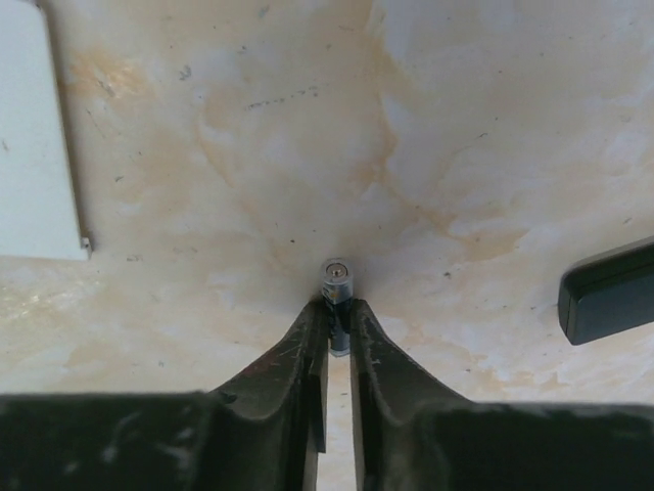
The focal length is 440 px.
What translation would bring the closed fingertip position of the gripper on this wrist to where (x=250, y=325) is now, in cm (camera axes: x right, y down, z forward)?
(-2.9, 0.6, 0.2)

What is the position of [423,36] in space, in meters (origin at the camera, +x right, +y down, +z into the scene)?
(0.019, -0.042, 0.087)

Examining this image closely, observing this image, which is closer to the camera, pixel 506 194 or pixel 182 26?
pixel 182 26

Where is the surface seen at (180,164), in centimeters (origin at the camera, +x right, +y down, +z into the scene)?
(-3.3, -1.8, 10.1)

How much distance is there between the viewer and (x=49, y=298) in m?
0.127

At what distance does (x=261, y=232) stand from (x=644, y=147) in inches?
4.25

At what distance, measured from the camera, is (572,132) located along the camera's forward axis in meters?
0.110

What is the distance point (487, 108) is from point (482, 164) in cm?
1.6

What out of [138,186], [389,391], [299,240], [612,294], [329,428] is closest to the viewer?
[389,391]

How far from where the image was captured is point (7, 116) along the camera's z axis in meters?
0.086

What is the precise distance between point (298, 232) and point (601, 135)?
0.084 metres

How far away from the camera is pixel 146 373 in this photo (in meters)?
0.163

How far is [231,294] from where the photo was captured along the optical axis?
5.39 inches

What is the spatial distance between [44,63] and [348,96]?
57mm

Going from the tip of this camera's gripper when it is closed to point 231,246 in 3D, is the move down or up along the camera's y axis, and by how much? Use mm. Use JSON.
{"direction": "up", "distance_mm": 21}

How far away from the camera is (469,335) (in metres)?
0.179

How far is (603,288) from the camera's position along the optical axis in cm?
15.0

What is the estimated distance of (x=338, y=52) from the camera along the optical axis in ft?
0.286

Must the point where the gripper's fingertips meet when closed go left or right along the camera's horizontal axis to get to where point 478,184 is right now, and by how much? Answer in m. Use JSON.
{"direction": "right", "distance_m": 0.038}

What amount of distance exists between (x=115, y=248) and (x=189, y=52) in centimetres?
5.7

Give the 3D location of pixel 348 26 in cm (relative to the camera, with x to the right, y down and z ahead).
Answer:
(0.4, -4.2, 8.4)

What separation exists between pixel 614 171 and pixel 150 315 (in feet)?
0.473

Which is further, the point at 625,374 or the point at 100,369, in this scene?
the point at 625,374

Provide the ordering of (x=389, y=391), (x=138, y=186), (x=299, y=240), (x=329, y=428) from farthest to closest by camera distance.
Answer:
(x=329, y=428)
(x=299, y=240)
(x=138, y=186)
(x=389, y=391)

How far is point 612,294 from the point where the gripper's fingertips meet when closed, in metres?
0.099

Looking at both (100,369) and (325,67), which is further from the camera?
(100,369)

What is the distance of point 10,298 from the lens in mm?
124
